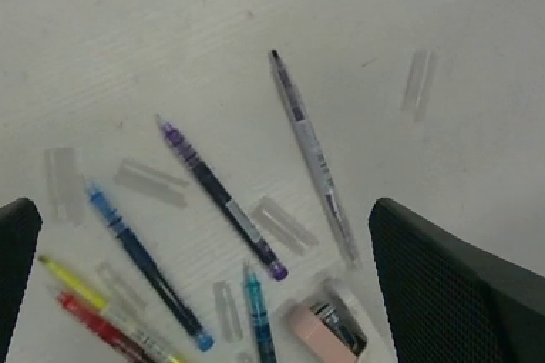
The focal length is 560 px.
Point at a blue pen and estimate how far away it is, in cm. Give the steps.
Position in the image: (128, 239)
Edges: (87, 186), (209, 348)
Size in pixels = sqrt((209 - 87)^2 + (348 - 186)^2) = 203 px
Real size ≈ 11.7 cm
Depth = focal length * real size / size in pixels = 560 * 11.7 / 203 = 32.3 cm
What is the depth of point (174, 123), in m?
0.324
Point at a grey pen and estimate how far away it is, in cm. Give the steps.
Position in the image: (302, 128)
Edges: (272, 50), (357, 266)
Size in pixels = sqrt((357 - 272)^2 + (266 - 50)^2) = 232 px
Real size ≈ 14.4 cm
Depth = focal length * real size / size in pixels = 560 * 14.4 / 232 = 34.8 cm
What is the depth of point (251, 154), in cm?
33.4
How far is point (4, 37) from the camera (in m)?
0.302
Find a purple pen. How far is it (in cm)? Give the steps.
Position in the image: (172, 135)
Edges: (157, 115), (283, 277)
Size in pixels = sqrt((283 - 157)^2 + (277 - 115)^2) = 205 px
Real size ≈ 12.1 cm
Depth = focal length * real size / size in pixels = 560 * 12.1 / 205 = 33.1 cm
